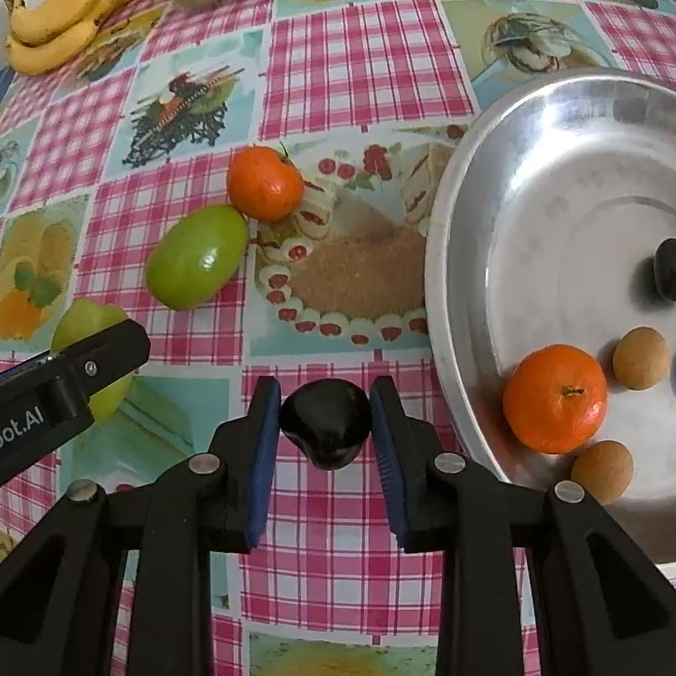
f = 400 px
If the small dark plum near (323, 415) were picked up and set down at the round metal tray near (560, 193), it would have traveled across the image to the right.
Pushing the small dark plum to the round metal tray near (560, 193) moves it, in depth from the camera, farther
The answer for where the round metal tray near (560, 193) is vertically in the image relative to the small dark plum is up.
